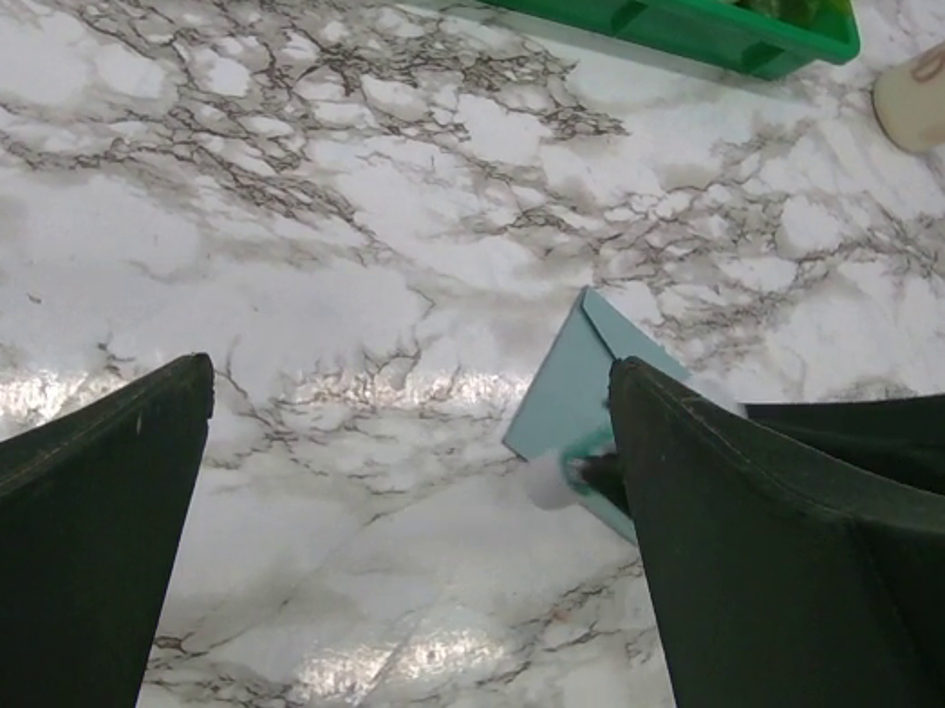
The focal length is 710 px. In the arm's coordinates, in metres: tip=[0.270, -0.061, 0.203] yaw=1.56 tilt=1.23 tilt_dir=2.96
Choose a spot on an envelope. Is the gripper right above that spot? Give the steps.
Envelope: at (564, 405)
Where the gripper would land: (240, 447)
Gap right in the picture ≈ 0.173 m
Gap up in the picture ≈ 0.030 m
Picture right, in the arm's axes = (cos(yaw), sin(yaw)) = (cos(1.56), sin(1.56)) = (0.011, 1.000)
Picture up, in the arm's axes = (-sin(yaw), cos(yaw)) = (-1.000, 0.011)
Move = gap right * picture right + gap up * picture up = 0.173 * (0.011, 1.000) + 0.030 * (-1.000, 0.011) = (-0.028, 0.173) m
New position = tip + move = (0.270, -0.061) + (-0.028, 0.173) = (0.242, 0.112) m
Length of the move = sqrt((-0.028)^2 + 0.173^2) = 0.175 m
Lined up (within 0.02 m)? 0.175 >= 0.02, so no
